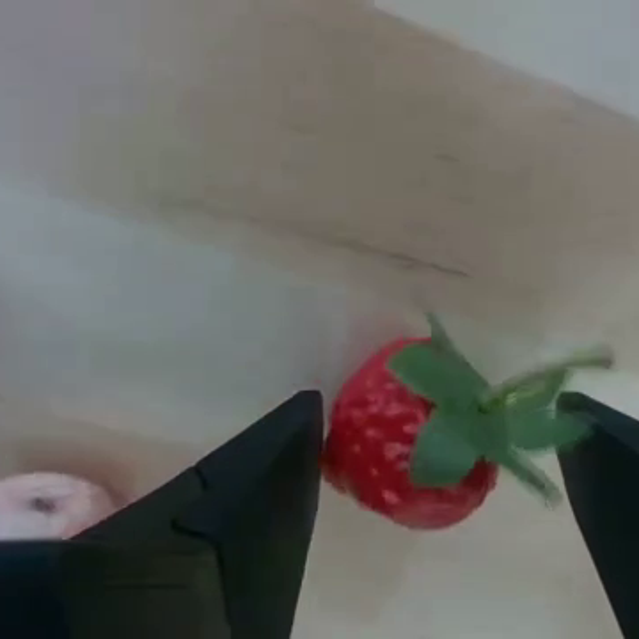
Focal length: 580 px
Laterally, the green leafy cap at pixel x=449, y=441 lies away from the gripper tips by 0.3cm to the left.
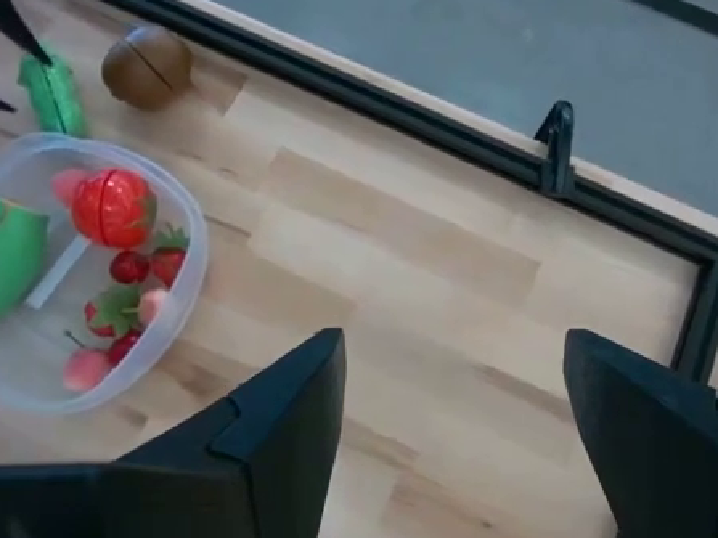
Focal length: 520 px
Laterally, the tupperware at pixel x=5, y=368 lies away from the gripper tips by 29.5cm to the left.
